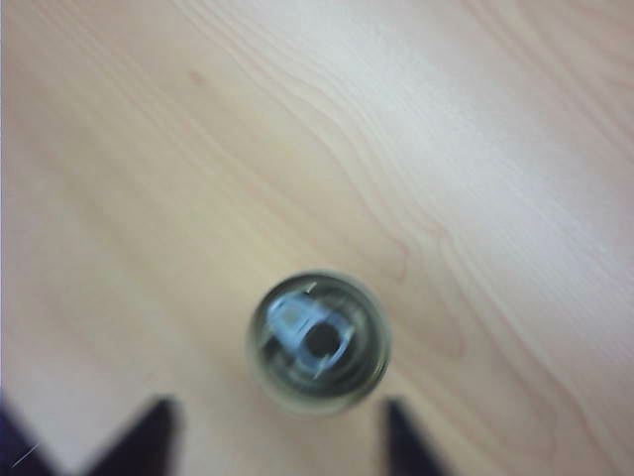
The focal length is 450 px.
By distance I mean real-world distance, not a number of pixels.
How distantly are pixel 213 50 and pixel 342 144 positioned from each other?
9.7 cm

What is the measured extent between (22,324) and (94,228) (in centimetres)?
6.3

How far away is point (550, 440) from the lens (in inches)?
9.42

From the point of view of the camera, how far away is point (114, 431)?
89 millimetres

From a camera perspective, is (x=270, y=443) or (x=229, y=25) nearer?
(x=270, y=443)

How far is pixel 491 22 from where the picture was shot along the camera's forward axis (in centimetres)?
27.7

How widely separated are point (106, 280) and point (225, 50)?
5.92 inches

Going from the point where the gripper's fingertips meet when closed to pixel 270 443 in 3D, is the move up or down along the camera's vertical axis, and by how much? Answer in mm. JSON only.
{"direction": "down", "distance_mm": 71}

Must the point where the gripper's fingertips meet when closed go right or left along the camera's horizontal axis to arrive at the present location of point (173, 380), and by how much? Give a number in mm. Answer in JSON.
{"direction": "left", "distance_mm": 70}

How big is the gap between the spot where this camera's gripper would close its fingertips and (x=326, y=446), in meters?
0.159

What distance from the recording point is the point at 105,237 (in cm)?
25.3

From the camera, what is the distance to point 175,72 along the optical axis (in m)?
0.269

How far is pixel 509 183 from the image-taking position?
26.1cm

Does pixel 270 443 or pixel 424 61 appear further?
pixel 424 61

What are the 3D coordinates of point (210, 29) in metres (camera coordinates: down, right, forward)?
(-0.125, -0.068, 0.274)

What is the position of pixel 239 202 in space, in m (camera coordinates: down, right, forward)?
(-0.019, -0.048, 0.257)

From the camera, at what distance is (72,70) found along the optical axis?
268 millimetres

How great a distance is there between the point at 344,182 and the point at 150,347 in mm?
140

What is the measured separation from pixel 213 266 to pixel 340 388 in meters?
0.109

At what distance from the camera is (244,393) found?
0.789 ft

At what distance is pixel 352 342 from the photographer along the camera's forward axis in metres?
0.180

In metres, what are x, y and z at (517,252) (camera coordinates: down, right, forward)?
(0.009, 0.110, 0.255)

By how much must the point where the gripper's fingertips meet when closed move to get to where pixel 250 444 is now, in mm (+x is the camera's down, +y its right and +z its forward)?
(72, -29, 141)

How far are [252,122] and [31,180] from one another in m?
0.129
